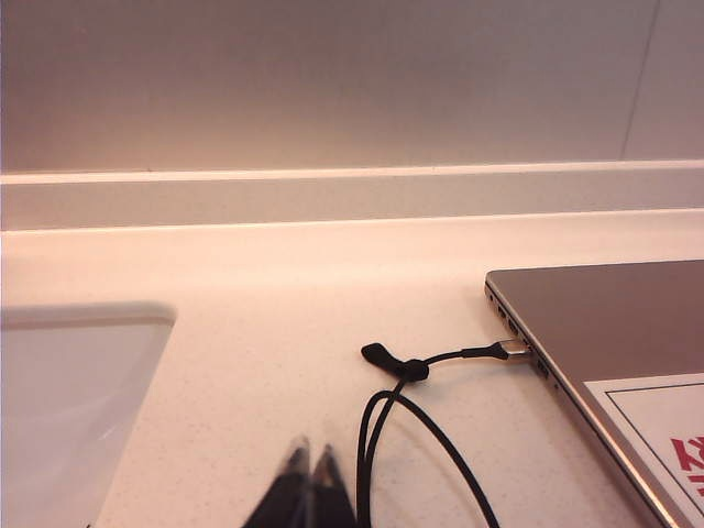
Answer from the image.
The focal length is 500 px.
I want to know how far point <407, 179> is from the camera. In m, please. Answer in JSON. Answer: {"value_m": 0.513}
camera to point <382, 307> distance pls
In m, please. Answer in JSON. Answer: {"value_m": 0.372}
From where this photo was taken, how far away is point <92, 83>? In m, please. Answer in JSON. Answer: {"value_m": 0.454}
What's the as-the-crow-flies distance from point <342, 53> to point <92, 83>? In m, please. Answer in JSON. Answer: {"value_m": 0.228}
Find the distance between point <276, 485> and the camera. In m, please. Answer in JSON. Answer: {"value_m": 0.230}
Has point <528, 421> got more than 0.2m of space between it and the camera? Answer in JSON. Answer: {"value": true}
